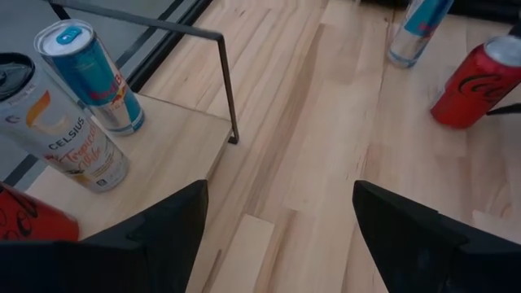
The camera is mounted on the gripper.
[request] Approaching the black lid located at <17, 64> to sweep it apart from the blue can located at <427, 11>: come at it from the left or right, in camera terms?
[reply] Right.
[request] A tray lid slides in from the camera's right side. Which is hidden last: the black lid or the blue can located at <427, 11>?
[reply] The black lid.
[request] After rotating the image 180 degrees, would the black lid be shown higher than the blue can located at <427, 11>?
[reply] Yes.
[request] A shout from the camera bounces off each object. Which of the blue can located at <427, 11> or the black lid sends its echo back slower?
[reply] The blue can.
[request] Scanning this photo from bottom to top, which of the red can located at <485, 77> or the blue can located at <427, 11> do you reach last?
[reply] The blue can.
